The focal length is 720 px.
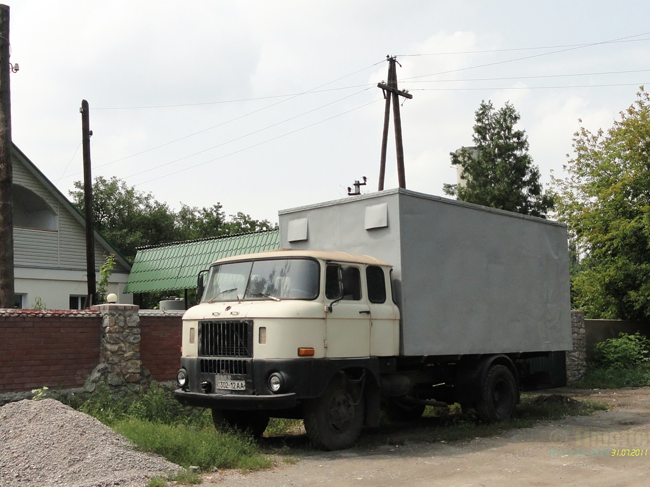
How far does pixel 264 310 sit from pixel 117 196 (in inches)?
1459

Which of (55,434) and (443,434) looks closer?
(55,434)

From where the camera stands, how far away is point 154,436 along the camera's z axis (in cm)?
839

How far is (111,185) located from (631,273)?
105 ft

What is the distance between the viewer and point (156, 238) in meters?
43.8

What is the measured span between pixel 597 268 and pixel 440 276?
43.1ft

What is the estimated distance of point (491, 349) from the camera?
11177 mm

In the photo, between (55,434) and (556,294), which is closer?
(55,434)

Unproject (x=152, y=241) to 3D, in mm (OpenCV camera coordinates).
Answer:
(-10413, -92, 43197)

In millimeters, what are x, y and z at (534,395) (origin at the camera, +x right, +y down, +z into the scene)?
(4432, 3227, 15142)

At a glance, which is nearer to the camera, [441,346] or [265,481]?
[265,481]

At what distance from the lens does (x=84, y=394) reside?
1047 cm

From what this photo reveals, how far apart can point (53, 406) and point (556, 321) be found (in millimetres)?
8462

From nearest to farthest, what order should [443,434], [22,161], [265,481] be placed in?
1. [265,481]
2. [443,434]
3. [22,161]

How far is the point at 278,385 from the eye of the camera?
8382mm

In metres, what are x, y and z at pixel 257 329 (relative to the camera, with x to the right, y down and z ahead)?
(-0.82, 1.03, 8.62)

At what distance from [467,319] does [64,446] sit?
5.91 m

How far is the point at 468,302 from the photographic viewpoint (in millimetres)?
10794

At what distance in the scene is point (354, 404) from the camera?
927cm

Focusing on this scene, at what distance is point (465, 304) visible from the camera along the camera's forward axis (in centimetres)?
1075

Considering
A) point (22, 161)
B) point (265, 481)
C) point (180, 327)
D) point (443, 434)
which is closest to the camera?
point (265, 481)

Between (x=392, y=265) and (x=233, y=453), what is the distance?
3333 mm

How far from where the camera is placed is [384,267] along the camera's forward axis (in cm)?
970
